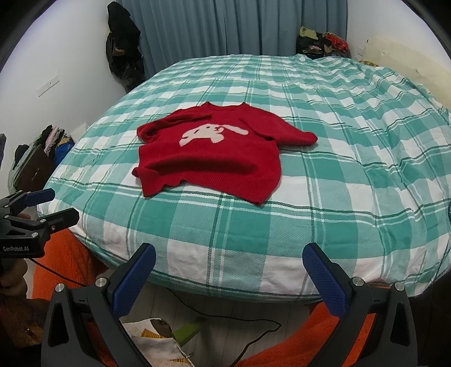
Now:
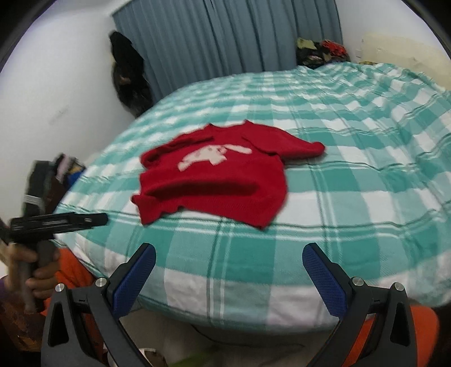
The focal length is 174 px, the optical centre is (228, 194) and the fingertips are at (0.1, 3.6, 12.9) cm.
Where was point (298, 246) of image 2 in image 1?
[289, 221]
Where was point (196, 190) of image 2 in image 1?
[198, 166]
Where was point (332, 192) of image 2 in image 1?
[320, 179]
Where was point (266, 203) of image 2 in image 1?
[262, 183]
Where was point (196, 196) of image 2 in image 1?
[198, 172]
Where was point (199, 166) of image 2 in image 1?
[200, 143]
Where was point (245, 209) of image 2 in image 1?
[244, 186]
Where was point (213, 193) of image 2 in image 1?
[214, 169]
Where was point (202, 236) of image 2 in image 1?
[204, 209]
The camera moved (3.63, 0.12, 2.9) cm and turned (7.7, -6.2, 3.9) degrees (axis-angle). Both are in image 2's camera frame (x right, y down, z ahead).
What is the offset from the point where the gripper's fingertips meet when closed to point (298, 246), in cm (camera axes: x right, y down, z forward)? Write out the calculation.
In image 1: (289, 221)
Lens distortion: too large to triangulate
Depth ≈ 23.4 cm
Right of the camera ≈ 10.4 cm
Down from the camera ≈ 7.6 cm
From the fingertips = (right, down, depth) − fingertips = (10.4, 7.6, 23.4) − (0.1, 3.6, 12.9) = (10.3, 4.0, 10.5) cm
Between the fingers? no
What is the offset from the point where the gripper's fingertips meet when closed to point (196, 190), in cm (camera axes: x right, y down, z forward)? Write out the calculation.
In image 1: (198, 166)
Lens distortion: small
Corrected for the turn = (198, 166) rotated by (-7.7, 6.2, -3.9) degrees = (216, 191)
Disparity in x = 216 − 196 = 20 px
Pixels from centre = 216 − 228 = -12 px
Depth = (focal length × move right − pixels from centre × move ahead) ÷ disparity = (174 × 3.63 − (-12) × 2.9) ÷ 20 = (631.62 − (-34.8)) ÷ 20 = 666.42 ÷ 20 = 33.3 cm
Right of the camera ≈ -6.0 cm
Down from the camera ≈ -0.6 cm
From the fingertips = (right, down, depth) − fingertips = (-6.0, -0.6, 33.3) − (0.1, 3.6, 12.9) = (-6.1, -4.2, 20.4) cm
Between the fingers? no
